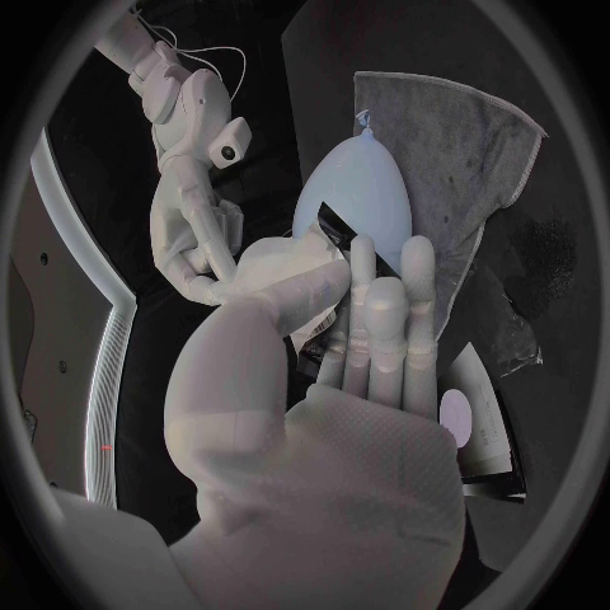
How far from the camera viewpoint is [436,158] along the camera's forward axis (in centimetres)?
14.5

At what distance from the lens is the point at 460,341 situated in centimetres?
20.0

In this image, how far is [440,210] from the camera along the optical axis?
17.0 cm

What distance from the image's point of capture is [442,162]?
13.8cm

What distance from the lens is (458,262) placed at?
0.165m

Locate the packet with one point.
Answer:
[481, 426]

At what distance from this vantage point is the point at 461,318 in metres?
0.191

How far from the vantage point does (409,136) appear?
0.553 ft
